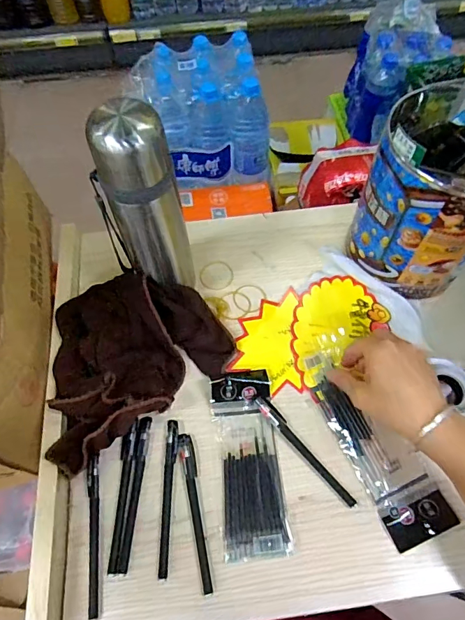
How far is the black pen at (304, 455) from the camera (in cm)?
43.0
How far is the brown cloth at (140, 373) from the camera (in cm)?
45.2
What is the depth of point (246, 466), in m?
0.42
